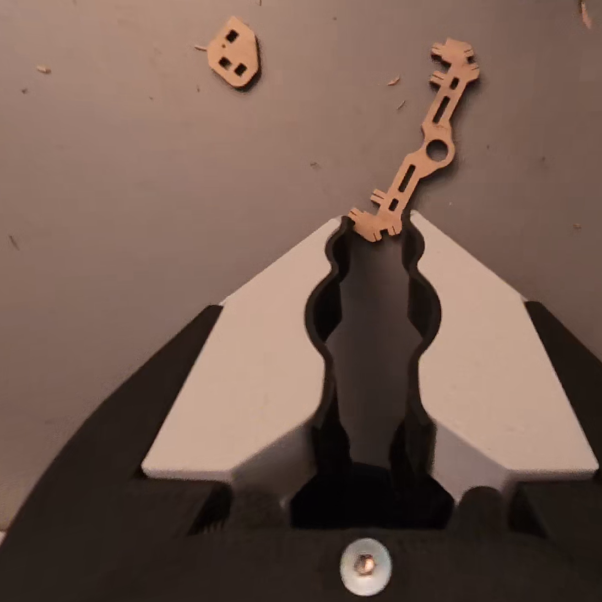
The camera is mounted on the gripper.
I want the one farther from the camera, the surface at <466, 68> or the surface at <331, 301>. -> the surface at <466, 68>
Is the distance from the camera to the surface at <548, 264> smaller than the distance from the camera to the surface at <86, 272>? (yes/no) -> yes
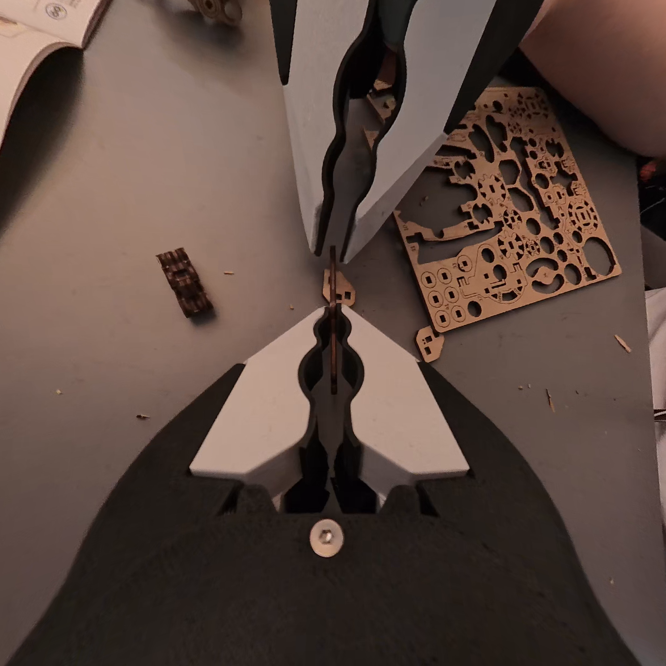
I want the one farther from the camera, the surface at <295, 388> or the surface at <457, 347>. -> the surface at <457, 347>
Is the distance from the camera to the surface at <607, 235> smaller than the distance from the camera to the surface at <92, 30>? (yes/no) -> no
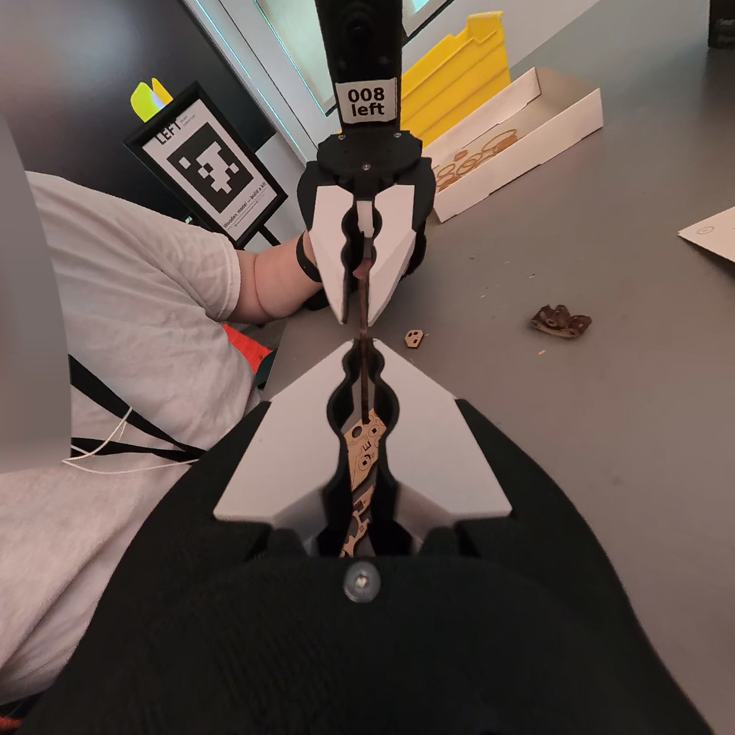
I want the one farther from the camera, the surface at <109, 62> or the surface at <193, 455>. -> the surface at <109, 62>
Is the distance from the camera to the surface at <556, 6> smaller than the distance from the camera to the surface at <342, 70>? (yes/no) -> no
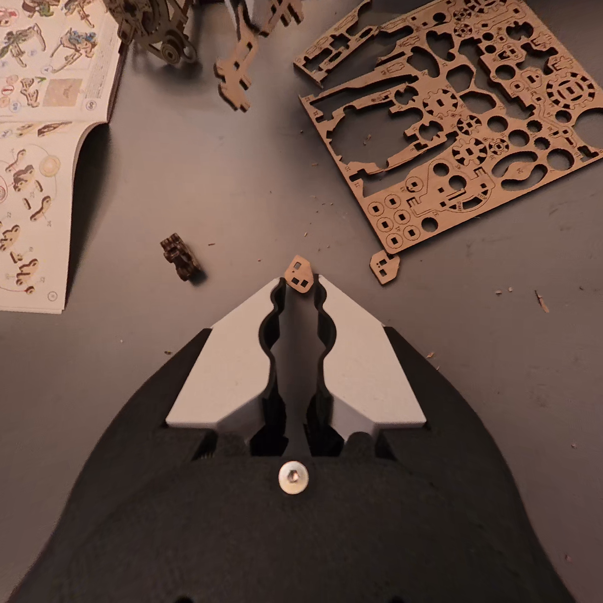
I want the one farther from the camera, the surface at <418, 371> or the surface at <35, 306>. -> the surface at <35, 306>
Is the distance from the camera to the surface at <339, 451> smaller than the distance from the camera to the surface at <323, 74>? (yes/no) -> yes
